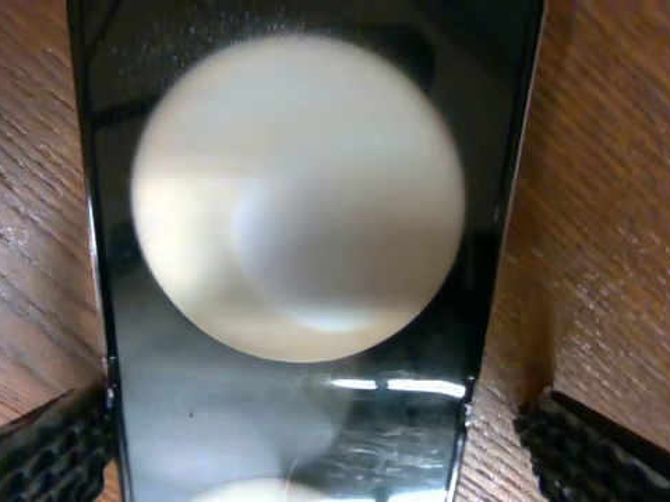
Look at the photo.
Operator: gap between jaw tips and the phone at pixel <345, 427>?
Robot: Looks like 0.8 cm.
